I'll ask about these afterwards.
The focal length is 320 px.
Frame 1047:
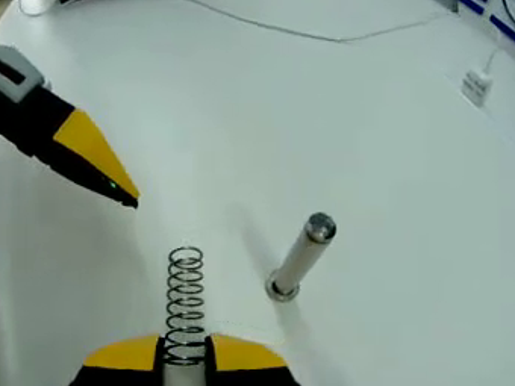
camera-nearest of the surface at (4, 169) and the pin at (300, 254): pin at (300, 254)
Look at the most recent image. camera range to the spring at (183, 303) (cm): 14.3
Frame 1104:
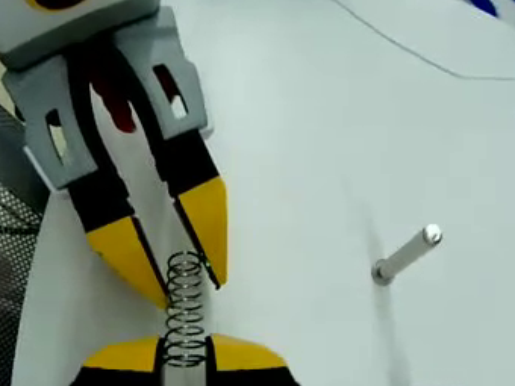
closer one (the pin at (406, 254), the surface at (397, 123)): pin at (406, 254)
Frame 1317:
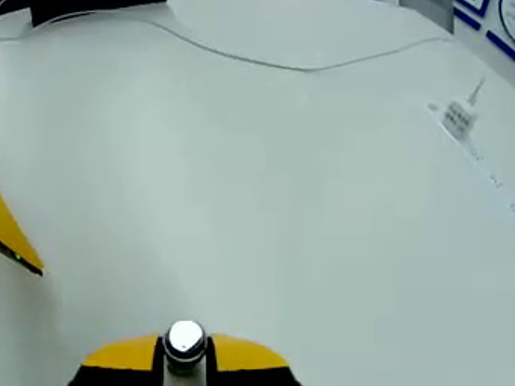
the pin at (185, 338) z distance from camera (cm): 9.9
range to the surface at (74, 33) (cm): 34.6
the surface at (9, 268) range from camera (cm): 14.3
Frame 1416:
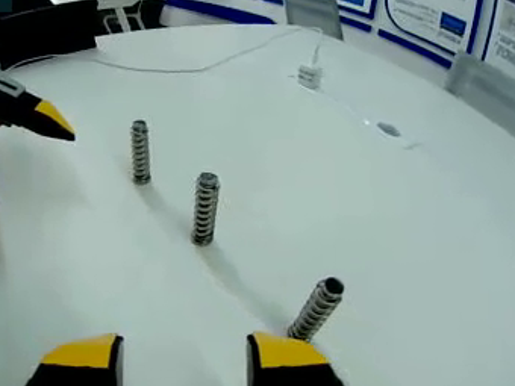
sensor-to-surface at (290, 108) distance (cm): 45.8
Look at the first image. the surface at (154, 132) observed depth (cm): 20.9
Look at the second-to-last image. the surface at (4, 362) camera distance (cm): 11.0
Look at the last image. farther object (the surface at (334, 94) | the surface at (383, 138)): surface at (334, 94)
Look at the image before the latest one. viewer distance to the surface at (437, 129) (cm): 33.6
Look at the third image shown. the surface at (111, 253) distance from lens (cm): 16.8
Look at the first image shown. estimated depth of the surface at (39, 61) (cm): 25.3
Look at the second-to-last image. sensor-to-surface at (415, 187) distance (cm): 25.9
